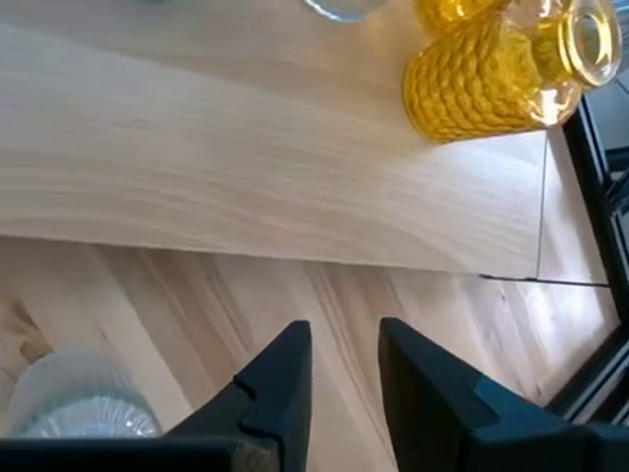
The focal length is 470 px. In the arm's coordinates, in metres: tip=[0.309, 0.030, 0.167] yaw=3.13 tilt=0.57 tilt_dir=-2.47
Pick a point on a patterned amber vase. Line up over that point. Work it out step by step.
Patterned amber vase: pixel (500, 78)
Spot straight below the gripper: (183, 289)
Gap right in the image ≈ 0.131 m
Gap up in the image ≈ 0.107 m
Image right, in the arm's axes = (cos(yaw), sin(yaw)) = (cos(3.13), sin(3.13)) = (-1.000, 0.012)
Image up, in the arm's axes = (-sin(yaw), cos(yaw)) = (-0.012, -1.000)
Move = gap right × image right + gap up × image up = 0.131 × (-1.000, 0.012) + 0.107 × (-0.012, -1.000) = (-0.132, -0.105) m
New position = tip + move = (0.309, 0.030) + (-0.132, -0.105) = (0.177, -0.075) m
Distance to move = √((-0.132)² + (-0.105)²) = 0.169 m
Lined up before moving (within 0.02 m)? 0.169 ≥ 0.02, so no
